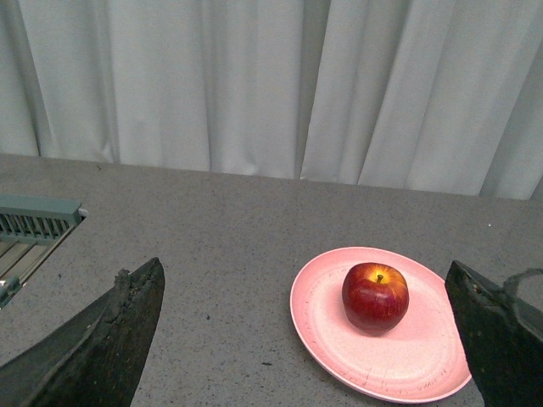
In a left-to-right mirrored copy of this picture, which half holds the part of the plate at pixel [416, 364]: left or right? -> Left.
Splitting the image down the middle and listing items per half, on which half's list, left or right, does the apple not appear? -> Left.
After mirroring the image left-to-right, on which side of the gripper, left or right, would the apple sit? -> Left.
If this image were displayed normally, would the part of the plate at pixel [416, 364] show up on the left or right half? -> Right.
